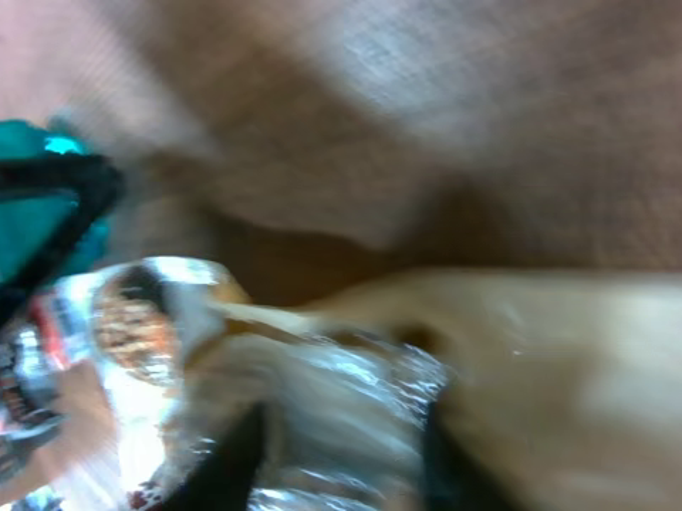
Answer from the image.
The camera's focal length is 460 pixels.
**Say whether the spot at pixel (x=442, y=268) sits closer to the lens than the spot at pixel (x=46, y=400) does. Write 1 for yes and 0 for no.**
1

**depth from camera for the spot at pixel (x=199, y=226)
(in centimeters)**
14.3 cm

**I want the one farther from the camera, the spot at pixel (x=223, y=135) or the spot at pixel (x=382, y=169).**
the spot at pixel (x=223, y=135)

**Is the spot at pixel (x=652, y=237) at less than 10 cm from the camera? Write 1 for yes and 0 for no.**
1

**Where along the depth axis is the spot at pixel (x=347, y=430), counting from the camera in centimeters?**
9.5 cm

